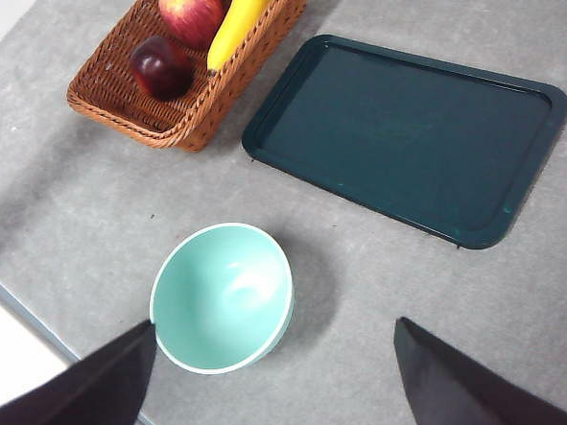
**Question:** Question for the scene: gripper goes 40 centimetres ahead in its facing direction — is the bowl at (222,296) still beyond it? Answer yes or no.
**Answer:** No

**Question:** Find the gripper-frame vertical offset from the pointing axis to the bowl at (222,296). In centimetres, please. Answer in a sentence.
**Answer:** In the tool frame, the vertical correction needed to align with the bowl at (222,296) is 13 centimetres down.

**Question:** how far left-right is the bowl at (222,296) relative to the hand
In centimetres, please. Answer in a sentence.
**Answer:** Measured left/right from the fingertips, the bowl at (222,296) sits 5 centimetres left.

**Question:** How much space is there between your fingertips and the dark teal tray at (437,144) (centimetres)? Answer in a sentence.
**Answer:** Measured at the fingertips, my distance to the dark teal tray is 31 centimetres.

